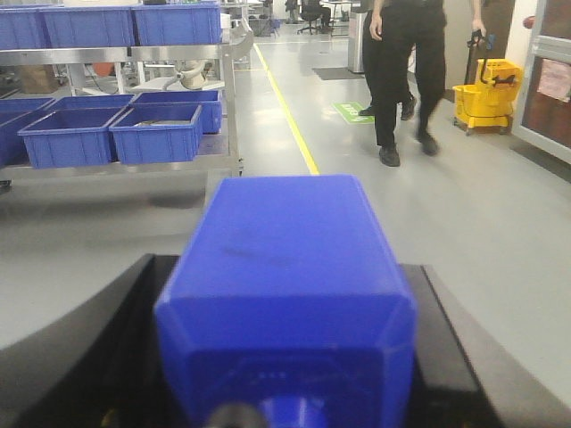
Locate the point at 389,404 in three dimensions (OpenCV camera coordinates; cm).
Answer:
(1.8, 3.3, 7.0)

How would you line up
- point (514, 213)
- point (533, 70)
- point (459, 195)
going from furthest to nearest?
point (533, 70), point (459, 195), point (514, 213)

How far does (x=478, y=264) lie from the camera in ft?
5.890

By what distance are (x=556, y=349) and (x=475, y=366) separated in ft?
5.314

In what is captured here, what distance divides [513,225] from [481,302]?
2.140ft

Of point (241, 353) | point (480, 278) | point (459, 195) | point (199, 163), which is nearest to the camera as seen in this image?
point (241, 353)

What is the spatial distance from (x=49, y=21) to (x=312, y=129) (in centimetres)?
204.5

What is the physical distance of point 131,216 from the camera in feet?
7.279

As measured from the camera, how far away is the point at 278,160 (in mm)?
2858

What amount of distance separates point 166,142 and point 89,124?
599 mm

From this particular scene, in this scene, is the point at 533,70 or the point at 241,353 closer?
the point at 241,353

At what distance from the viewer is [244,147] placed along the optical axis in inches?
121.48

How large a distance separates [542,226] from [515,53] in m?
1.620

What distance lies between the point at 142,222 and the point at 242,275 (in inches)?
86.00

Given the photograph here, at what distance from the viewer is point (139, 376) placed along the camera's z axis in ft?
0.275

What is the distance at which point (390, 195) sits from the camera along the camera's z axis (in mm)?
2366

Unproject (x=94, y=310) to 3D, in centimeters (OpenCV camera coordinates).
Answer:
(-3.5, 2.2, 8.5)

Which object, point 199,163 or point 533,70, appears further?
point 533,70

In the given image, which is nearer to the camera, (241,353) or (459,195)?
(241,353)

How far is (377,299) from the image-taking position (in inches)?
2.75

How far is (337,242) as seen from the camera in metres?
0.086

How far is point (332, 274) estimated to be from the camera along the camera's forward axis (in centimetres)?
7.6

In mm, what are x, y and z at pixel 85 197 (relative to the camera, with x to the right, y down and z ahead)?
(-1047, 23, 2426)
